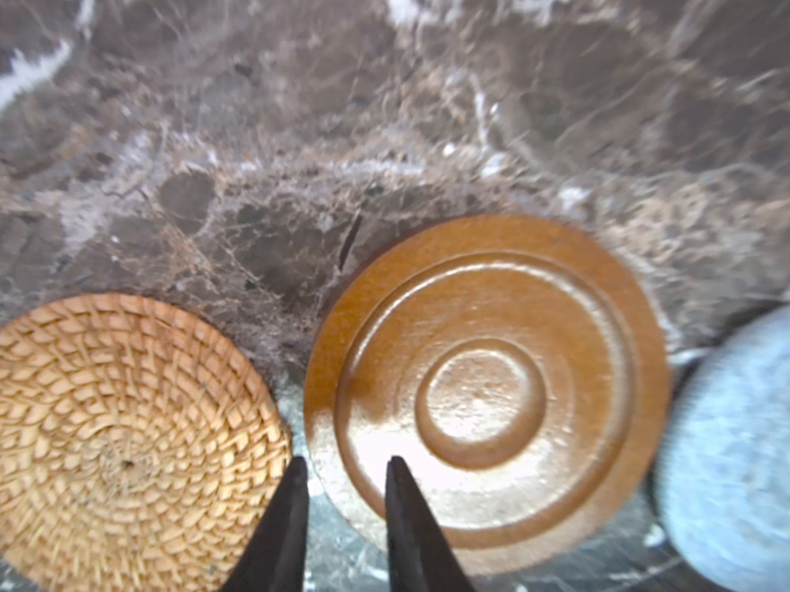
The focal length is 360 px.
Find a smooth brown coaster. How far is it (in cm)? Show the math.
Pixel: (487, 365)
Edges: (316, 340), (658, 440)
Size in the image = √((658 − 316)² + (440 − 340)²) = 356 px
Real size ≈ 10.9 cm
Distance from the camera = focal length × real size / size in the image = 360 × 10.9 / 356 = 11.0 cm
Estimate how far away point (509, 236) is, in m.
0.097
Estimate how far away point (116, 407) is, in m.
0.110
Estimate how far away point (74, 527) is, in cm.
11.8
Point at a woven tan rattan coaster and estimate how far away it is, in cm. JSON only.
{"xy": [123, 445], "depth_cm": 11.4}
